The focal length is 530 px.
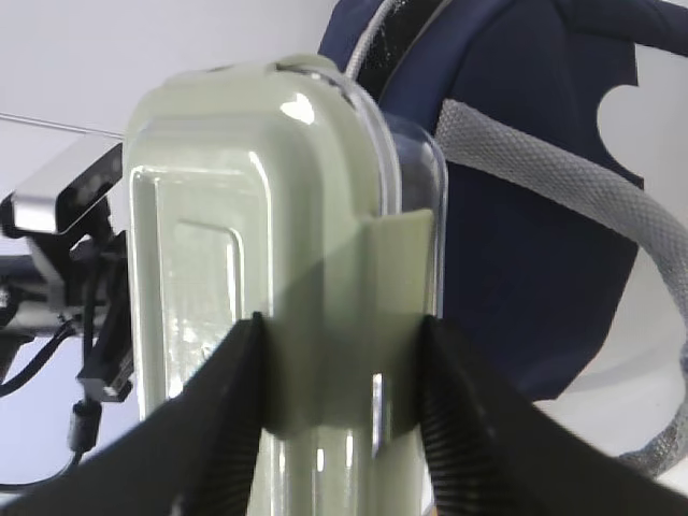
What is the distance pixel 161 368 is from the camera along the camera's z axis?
0.151 m

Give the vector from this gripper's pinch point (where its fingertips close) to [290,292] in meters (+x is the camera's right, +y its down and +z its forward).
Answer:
(-0.010, -0.014, -0.015)

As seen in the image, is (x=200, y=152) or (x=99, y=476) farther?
(x=200, y=152)

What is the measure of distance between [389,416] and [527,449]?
0.041 metres

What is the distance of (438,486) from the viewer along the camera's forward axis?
99 mm

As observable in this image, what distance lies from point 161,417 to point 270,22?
74.6 centimetres

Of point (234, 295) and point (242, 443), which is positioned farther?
point (234, 295)

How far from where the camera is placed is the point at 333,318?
0.339 feet

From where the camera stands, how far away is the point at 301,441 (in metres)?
0.112

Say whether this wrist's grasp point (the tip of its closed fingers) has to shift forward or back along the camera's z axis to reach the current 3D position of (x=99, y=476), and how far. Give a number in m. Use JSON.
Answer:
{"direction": "back", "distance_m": 0.058}

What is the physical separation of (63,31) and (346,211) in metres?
0.812

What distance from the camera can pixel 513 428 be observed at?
7.4 centimetres

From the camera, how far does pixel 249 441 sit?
95 mm

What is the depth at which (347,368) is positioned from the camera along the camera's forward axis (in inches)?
4.08

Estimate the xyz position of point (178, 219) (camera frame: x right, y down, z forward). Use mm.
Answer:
(-42, -5, 131)

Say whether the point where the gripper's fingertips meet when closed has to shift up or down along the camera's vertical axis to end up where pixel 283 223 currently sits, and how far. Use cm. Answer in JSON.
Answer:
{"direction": "up", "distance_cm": 2.8}

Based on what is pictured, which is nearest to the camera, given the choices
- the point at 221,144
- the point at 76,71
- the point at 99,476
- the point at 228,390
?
the point at 99,476

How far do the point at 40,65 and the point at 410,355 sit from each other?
0.838 metres

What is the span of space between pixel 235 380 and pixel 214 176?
0.159 feet

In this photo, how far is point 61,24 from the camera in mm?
744

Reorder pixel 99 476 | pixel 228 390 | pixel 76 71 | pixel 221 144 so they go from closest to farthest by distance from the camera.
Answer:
pixel 99 476 < pixel 228 390 < pixel 221 144 < pixel 76 71

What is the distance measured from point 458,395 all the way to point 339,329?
0.027 m

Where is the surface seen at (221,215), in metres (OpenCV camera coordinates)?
(-0.028, -0.005, 0.119)

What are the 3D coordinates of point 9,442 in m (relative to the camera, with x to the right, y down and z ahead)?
(-0.510, 0.308, 0.802)

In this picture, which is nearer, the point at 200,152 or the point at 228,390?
the point at 228,390

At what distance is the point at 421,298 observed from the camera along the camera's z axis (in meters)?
0.110

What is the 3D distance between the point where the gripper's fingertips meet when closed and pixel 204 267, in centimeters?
3.9
